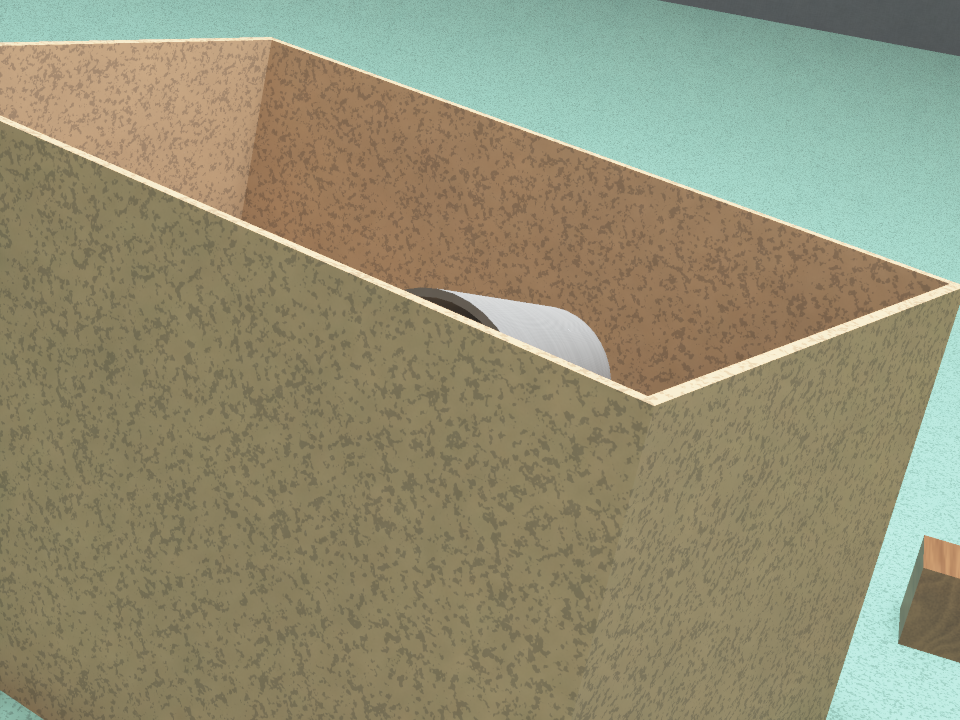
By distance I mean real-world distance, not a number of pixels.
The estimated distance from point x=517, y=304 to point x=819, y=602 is nineteen centimetres.
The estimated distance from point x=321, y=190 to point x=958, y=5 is two hundred seventy-four centimetres.
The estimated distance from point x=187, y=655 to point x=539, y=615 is fifteen centimetres.
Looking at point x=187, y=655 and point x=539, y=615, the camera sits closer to point x=539, y=615.
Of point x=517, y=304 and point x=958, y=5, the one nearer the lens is point x=517, y=304.
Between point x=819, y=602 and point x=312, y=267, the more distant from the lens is point x=819, y=602.
